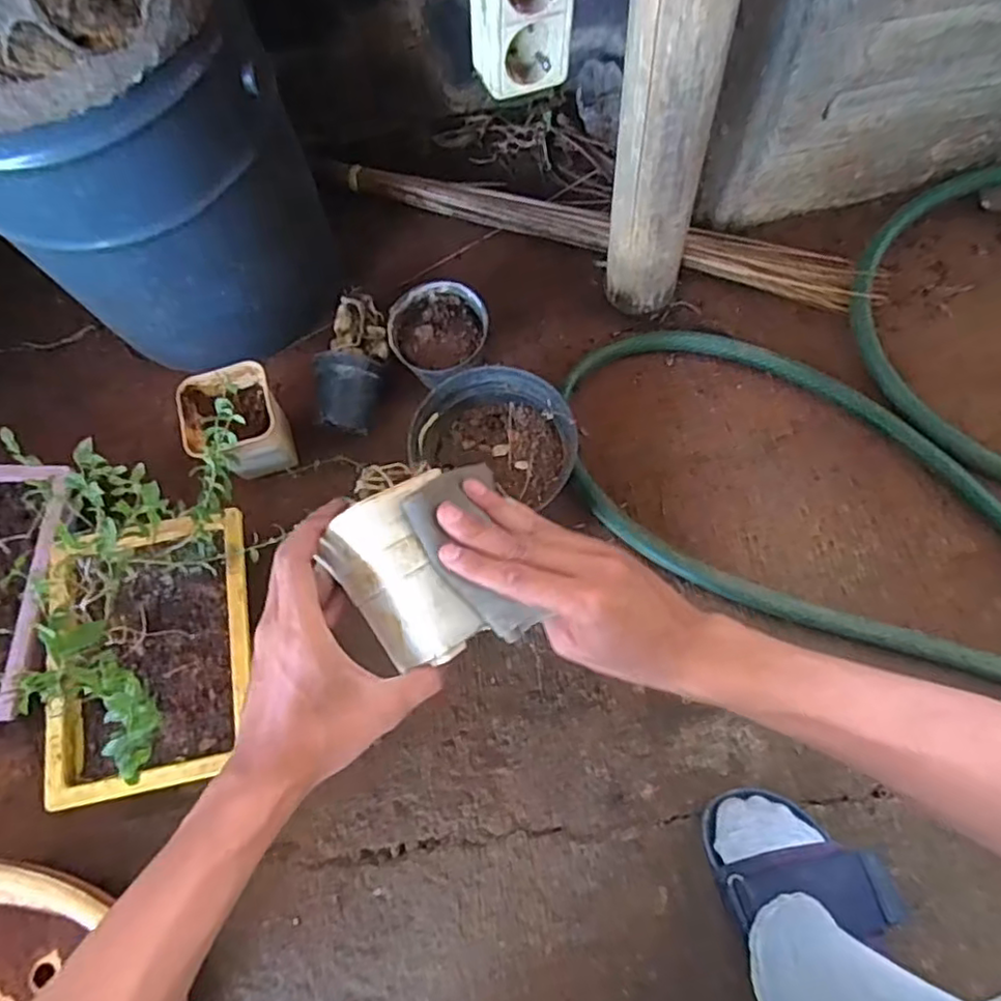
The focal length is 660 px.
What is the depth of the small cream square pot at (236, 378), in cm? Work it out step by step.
Endpoints: (220, 368), (252, 479)
Actual size ~ 11.5 cm
Size in pixels = sqrt((252 - 220)**2 + (479 - 368)**2) = 116 px
Distance from the camera = focal length * actual size / size in pixels = 660 * 11.5 / 116 = 65.4 cm
